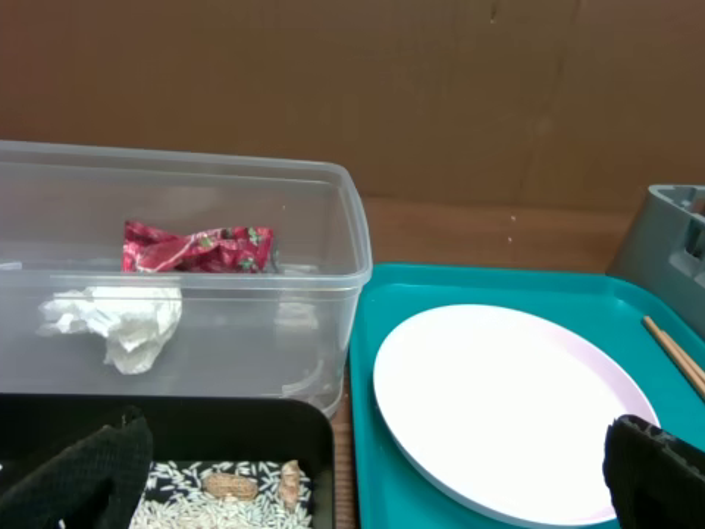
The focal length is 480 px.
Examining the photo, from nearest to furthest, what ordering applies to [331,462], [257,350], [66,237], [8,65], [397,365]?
[331,462] < [257,350] < [397,365] < [66,237] < [8,65]

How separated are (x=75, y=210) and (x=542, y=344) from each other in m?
0.394

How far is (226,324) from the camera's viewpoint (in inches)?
10.25

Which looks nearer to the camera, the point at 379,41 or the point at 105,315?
the point at 105,315

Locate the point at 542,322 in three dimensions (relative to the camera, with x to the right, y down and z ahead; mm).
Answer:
(152, 46, 371)

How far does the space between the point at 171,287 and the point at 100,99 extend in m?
0.407

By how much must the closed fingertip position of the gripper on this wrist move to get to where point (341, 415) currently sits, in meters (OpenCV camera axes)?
(-0.011, 0.062, 0.209)

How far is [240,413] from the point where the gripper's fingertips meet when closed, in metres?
0.177

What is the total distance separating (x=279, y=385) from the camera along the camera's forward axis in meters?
0.300

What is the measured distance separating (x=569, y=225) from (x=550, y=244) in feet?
0.245

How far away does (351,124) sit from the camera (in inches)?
22.54

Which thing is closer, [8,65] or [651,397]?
[651,397]

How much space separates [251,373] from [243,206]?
0.557ft

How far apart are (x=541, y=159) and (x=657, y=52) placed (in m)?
0.178

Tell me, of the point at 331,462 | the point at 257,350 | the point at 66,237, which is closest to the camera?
the point at 331,462

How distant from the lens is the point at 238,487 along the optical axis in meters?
0.253

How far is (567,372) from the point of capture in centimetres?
34.6

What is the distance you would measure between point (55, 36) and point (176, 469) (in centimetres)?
47.8

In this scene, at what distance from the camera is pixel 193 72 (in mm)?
534

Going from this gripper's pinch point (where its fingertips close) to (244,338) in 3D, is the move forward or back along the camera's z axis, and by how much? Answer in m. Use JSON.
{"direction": "forward", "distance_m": 0.174}

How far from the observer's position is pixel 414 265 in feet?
1.477

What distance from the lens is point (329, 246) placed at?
0.401 meters

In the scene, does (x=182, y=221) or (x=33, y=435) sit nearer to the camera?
(x=33, y=435)

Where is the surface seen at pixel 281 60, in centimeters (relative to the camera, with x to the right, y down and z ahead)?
(-7.8, -22.5, 53.3)

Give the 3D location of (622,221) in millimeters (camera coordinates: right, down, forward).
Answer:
(373, -60, 638)

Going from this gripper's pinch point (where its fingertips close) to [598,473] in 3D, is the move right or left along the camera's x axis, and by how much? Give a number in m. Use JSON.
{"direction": "right", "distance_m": 0.143}

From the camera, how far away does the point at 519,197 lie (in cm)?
63.5
